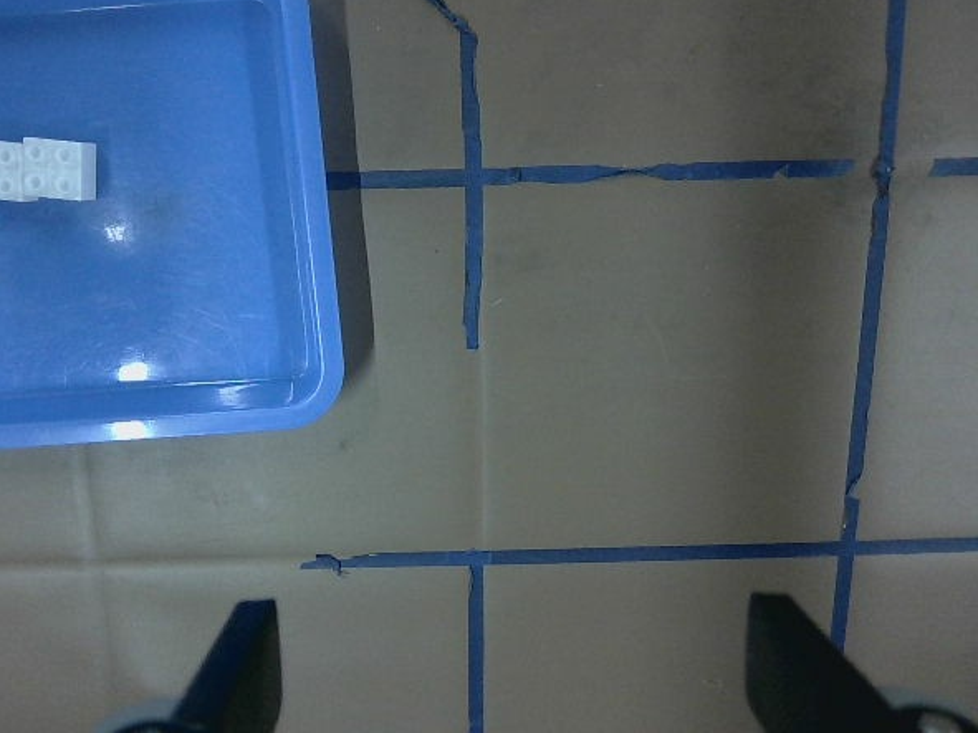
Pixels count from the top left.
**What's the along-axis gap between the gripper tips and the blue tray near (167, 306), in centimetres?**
That'd be 30.1 centimetres.

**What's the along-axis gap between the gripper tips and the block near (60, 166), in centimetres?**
That'd be 27.2 centimetres.

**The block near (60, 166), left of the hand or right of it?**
The block near (60, 166)? left.

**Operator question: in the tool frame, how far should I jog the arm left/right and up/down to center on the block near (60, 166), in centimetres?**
Go 22.7 centimetres left and 12.7 centimetres up.

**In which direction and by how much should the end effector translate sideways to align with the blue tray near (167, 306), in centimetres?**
My estimate is 18.2 centimetres left.

